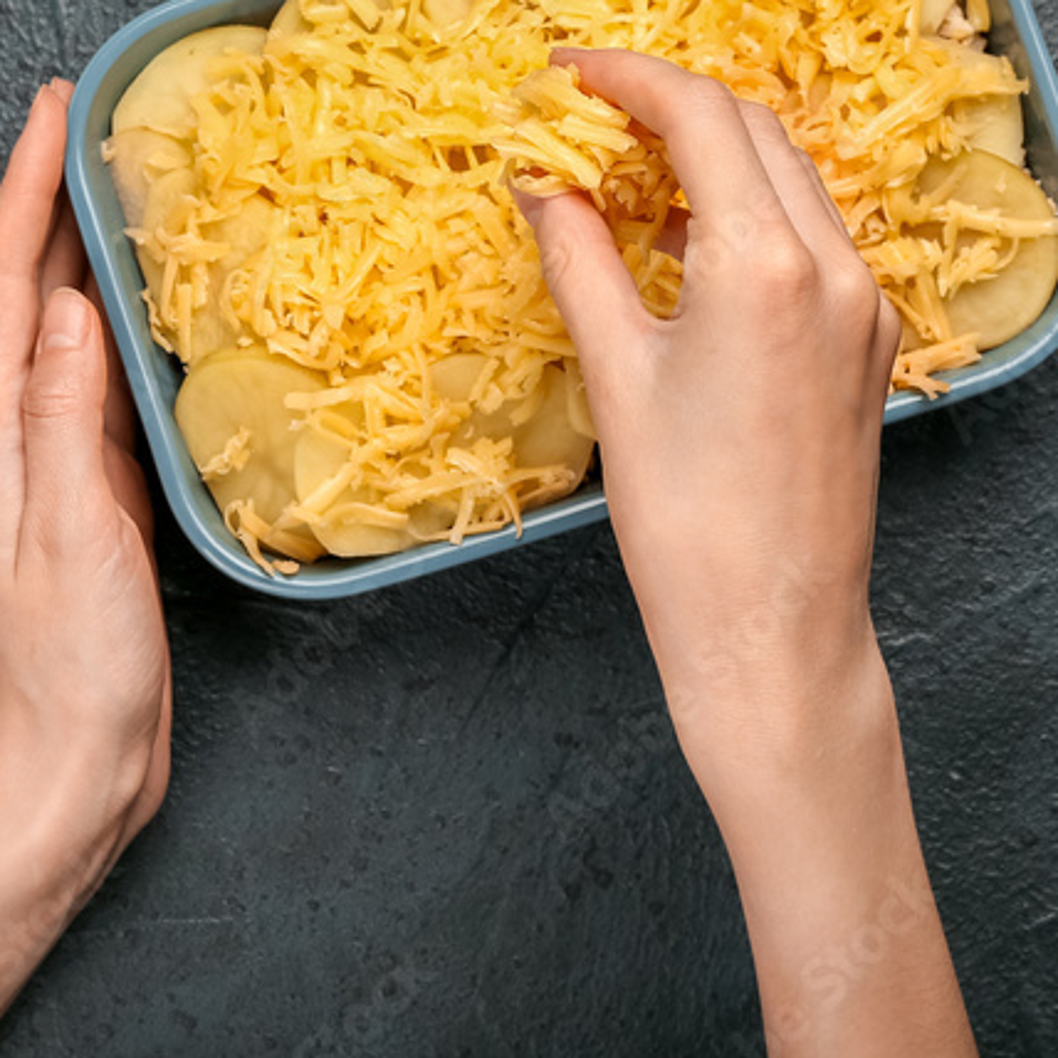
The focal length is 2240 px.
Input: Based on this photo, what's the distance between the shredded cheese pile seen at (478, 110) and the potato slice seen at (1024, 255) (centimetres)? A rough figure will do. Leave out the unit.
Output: 13
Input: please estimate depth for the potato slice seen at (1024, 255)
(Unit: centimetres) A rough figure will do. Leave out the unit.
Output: 51
